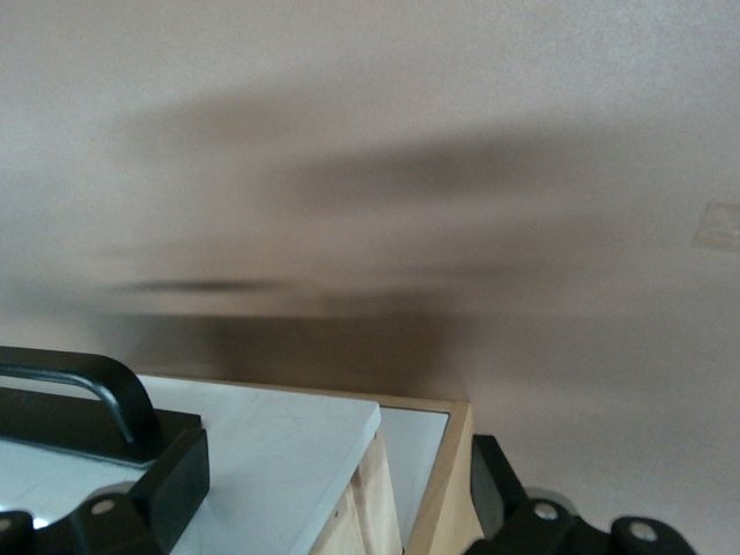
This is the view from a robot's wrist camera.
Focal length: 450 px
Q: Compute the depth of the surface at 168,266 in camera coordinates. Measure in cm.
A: 34.4 centimetres.
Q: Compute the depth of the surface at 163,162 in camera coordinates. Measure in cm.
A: 30.7 centimetres.
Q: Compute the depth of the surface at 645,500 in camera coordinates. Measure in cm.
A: 27.9 centimetres.
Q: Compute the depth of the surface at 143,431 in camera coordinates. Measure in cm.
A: 17.0 centimetres.
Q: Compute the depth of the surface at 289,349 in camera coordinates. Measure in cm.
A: 33.3 centimetres.
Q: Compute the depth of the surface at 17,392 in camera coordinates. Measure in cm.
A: 20.6 centimetres.
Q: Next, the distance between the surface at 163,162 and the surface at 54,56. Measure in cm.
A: 10.3 centimetres.
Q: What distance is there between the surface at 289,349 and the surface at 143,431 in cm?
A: 16.5 centimetres.
